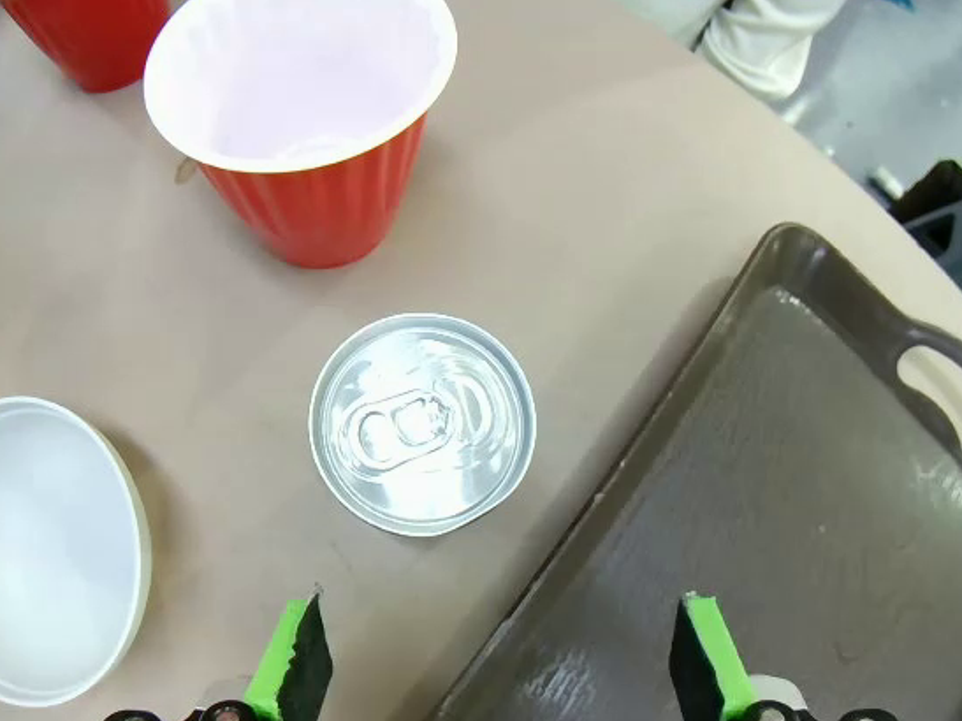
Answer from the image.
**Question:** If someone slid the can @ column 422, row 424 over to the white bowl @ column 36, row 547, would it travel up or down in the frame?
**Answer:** Down.

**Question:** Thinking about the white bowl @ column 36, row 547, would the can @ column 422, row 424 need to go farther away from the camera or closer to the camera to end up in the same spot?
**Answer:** Farther.

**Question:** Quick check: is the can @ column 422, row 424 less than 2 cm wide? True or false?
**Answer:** False.

